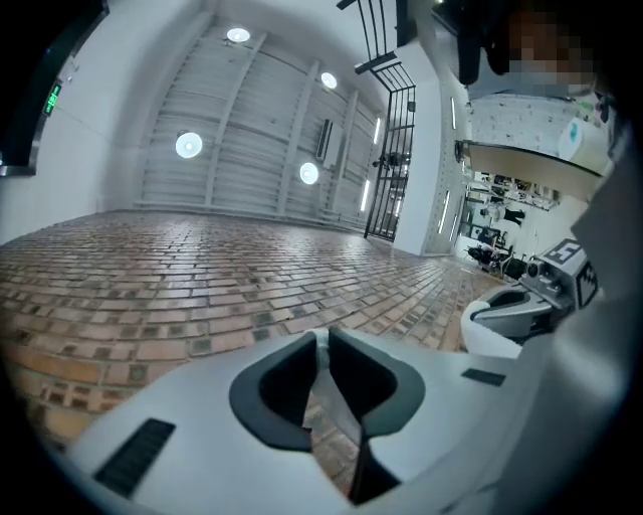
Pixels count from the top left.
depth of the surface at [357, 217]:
6.12m
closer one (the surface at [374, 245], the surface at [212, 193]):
the surface at [374, 245]
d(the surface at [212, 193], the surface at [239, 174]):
0.83m
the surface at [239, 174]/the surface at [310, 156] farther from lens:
the surface at [310, 156]
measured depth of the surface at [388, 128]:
3.29m
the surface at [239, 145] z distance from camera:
3.06m
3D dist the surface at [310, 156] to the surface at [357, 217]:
3.00m
